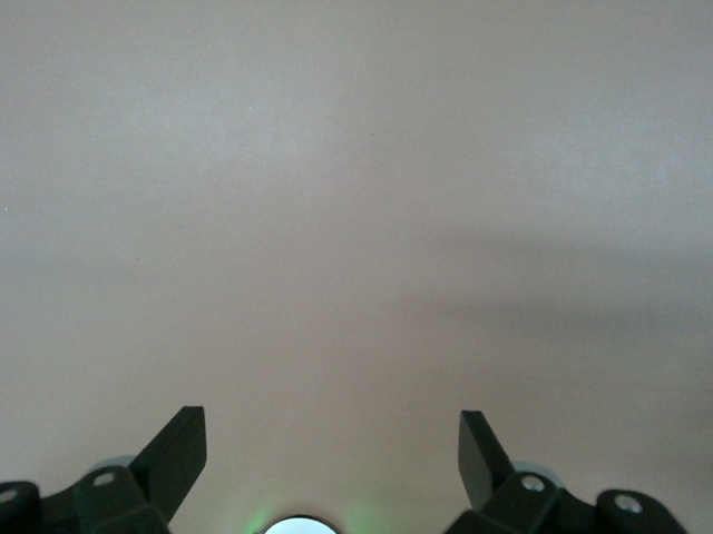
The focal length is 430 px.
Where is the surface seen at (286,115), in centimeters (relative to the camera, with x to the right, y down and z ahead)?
(-9.6, -20.7, 56.8)

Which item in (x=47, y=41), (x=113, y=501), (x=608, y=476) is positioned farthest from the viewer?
(x=608, y=476)

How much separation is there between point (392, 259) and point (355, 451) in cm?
30.3

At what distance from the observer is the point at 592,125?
55.9 cm

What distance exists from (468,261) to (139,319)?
1.579 feet

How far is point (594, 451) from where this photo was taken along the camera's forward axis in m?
0.65

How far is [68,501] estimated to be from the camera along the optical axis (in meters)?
0.10

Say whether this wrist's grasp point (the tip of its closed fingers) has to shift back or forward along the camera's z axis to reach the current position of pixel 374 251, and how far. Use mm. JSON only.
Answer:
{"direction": "forward", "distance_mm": 435}

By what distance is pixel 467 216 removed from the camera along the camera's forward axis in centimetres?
58.7

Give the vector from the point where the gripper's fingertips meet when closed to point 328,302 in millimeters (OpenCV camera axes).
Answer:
(-35, -19, 451)

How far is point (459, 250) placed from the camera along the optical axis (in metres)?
0.60

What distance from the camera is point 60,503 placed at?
102 mm

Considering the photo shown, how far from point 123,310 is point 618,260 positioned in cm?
70.8

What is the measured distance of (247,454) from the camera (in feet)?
2.19

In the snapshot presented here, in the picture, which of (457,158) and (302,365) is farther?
(302,365)

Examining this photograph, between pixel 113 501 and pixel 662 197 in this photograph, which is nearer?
pixel 113 501

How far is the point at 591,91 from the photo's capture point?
0.55 m

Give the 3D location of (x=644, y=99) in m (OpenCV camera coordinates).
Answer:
(0.366, -0.222, 0.551)

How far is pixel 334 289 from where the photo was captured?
2.006ft

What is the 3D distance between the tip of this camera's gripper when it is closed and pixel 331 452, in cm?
54.3

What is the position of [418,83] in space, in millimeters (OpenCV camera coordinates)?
(75, -243, 556)

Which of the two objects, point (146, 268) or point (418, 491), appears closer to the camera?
point (146, 268)

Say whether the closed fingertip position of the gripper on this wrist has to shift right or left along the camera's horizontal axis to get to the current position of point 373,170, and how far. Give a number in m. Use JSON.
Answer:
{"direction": "right", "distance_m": 0.029}

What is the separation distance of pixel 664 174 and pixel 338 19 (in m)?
0.47

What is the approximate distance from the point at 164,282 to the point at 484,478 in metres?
0.59

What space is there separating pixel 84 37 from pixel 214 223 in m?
0.29

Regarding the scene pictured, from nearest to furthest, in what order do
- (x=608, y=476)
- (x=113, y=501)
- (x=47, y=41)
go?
(x=113, y=501)
(x=47, y=41)
(x=608, y=476)
